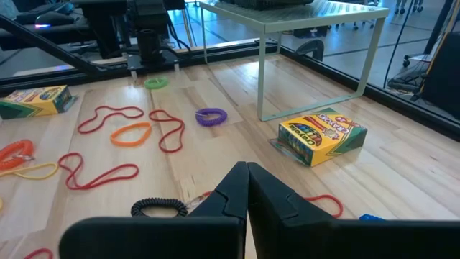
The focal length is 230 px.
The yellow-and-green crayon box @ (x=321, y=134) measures 104 millimetres across.
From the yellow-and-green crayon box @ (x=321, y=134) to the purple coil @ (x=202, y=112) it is 202 millimetres.
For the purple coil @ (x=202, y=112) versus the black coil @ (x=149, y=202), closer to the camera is the black coil.
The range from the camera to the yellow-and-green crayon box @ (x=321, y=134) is 312 millimetres.
